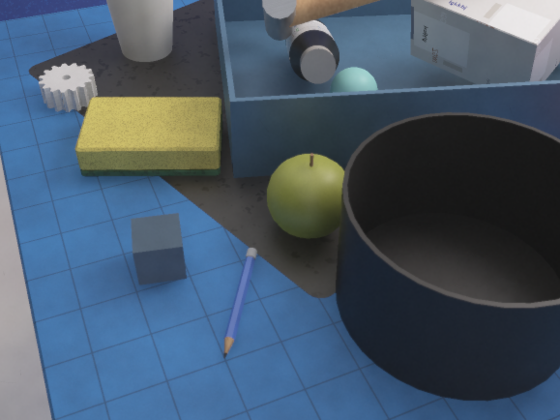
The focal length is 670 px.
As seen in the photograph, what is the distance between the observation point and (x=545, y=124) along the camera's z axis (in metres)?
0.553

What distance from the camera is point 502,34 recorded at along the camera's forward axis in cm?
54.2

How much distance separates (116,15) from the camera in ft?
2.112

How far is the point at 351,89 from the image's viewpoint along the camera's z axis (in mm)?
581

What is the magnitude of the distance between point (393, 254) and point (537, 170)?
0.381ft

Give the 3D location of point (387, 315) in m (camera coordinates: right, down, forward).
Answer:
(0.062, 0.061, 0.384)

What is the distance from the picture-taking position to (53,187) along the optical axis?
540 mm

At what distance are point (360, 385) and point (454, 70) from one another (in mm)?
329

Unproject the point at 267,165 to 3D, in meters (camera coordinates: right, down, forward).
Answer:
(-0.010, -0.037, 0.546)

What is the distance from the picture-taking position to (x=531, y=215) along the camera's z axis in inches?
18.94

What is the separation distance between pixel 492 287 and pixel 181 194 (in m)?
0.248

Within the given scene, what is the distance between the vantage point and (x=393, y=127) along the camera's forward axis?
447mm

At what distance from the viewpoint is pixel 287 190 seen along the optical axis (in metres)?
0.467

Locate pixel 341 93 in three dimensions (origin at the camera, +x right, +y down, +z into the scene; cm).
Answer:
(4.7, -8.9, 51.0)

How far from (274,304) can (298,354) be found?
4.4 cm

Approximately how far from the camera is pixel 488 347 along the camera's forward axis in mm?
364
